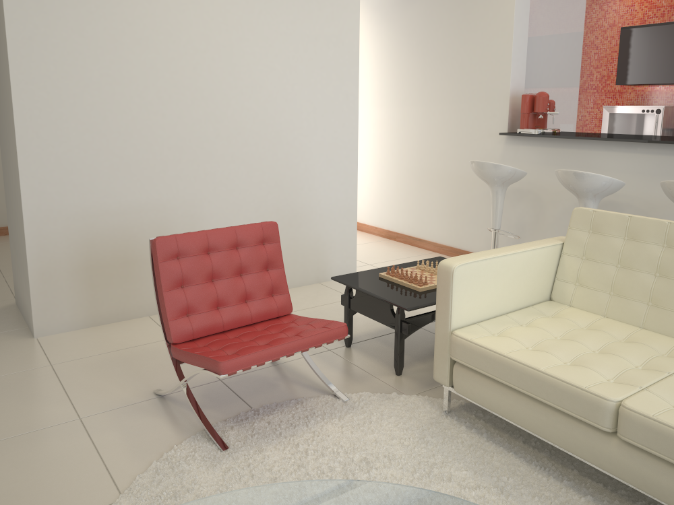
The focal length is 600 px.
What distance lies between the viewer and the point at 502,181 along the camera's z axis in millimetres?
4605

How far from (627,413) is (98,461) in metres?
2.01

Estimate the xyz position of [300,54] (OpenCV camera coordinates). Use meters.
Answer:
(-0.27, -1.48, 4.37)

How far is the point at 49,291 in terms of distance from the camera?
146 inches

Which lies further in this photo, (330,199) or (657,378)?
(330,199)

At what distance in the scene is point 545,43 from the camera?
5.35 m

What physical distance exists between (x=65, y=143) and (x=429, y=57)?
349 centimetres

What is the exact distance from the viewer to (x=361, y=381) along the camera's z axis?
3180 mm

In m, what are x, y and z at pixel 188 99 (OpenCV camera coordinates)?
(-1.00, -1.03, 3.95)

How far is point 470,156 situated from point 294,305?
224 cm

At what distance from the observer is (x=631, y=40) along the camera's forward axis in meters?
6.78

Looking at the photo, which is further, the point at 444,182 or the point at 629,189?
the point at 444,182

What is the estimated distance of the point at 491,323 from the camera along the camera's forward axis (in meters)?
2.78

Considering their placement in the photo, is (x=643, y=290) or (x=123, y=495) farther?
(x=643, y=290)

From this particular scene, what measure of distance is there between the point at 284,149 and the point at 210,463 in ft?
8.50

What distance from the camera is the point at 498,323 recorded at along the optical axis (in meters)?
2.78

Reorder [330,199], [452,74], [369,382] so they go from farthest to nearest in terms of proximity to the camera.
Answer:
[452,74]
[330,199]
[369,382]

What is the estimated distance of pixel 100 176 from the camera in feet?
12.3

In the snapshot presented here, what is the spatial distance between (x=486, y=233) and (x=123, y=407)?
11.6 feet

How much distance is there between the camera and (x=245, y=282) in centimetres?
305

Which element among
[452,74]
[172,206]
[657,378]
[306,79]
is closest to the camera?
[657,378]

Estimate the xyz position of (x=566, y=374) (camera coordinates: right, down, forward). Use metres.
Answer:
(0.86, 0.46, 2.26)

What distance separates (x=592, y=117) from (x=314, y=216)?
4805 mm
